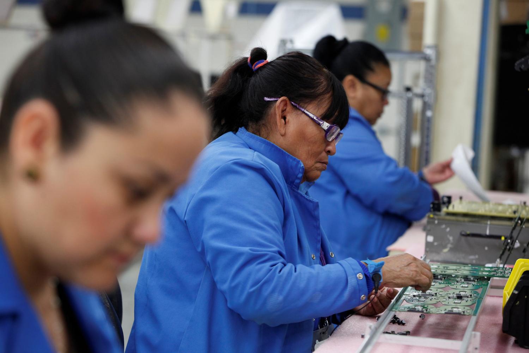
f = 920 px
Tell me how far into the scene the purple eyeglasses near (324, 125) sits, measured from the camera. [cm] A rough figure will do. 180 centimetres
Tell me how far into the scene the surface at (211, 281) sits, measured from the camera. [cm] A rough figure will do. 165 centimetres
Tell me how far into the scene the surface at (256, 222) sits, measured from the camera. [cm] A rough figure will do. 159 centimetres
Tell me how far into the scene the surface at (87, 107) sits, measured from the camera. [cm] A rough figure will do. 107 centimetres
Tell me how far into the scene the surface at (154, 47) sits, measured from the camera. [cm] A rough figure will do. 111 centimetres
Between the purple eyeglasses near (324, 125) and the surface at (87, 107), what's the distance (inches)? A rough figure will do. 31 inches
